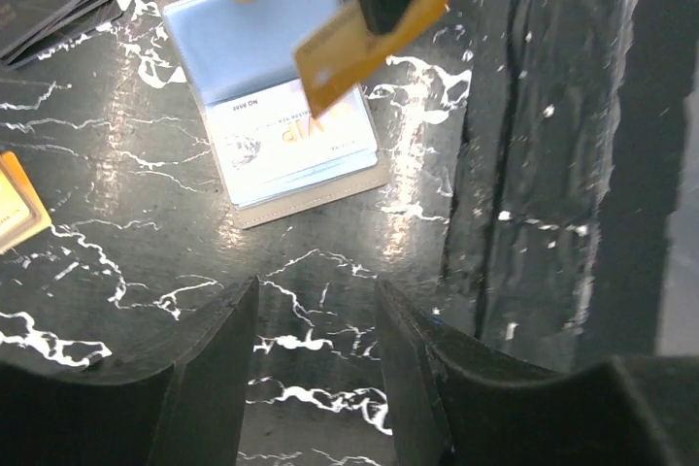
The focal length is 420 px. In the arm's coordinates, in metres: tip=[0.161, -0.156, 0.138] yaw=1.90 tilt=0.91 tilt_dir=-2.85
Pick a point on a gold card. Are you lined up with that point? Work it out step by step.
Gold card: pixel (358, 49)
Spot straight below the gripper: (305, 271)
Offset right in the picture ≈ 0.018 m
Offset up in the picture ≈ 0.096 m
Picture right, in the arm's axes = (cos(yaw), sin(yaw)) = (cos(1.90), sin(1.90)) = (-0.323, 0.946)
Picture up, in the arm's axes = (-sin(yaw), cos(yaw)) = (-0.946, -0.323)
Move = offset right · picture right + offset up · picture up = 0.018 · (-0.323, 0.946) + 0.096 · (-0.946, -0.323) = (-0.097, -0.014) m
New position = tip + move = (0.161, -0.156) + (-0.097, -0.014) = (0.064, -0.170) m
Length of the move = √((-0.097)² + (-0.014)²) = 0.098 m
Lined up (within 0.02 m)? 0.098 ≥ 0.02, so no
